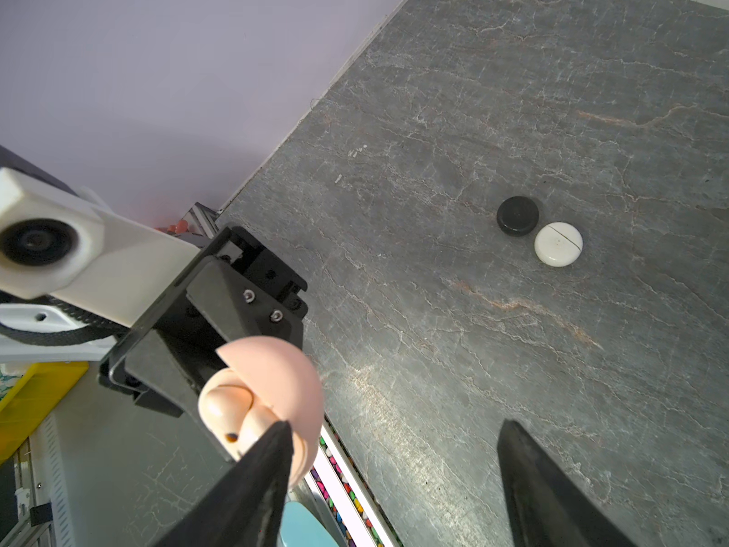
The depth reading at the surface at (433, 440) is 35.8 centimeters.
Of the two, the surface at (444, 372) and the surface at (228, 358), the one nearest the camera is the surface at (228, 358).
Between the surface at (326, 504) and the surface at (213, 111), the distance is 59.8 centimeters.
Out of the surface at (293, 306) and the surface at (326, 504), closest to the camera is the surface at (293, 306).
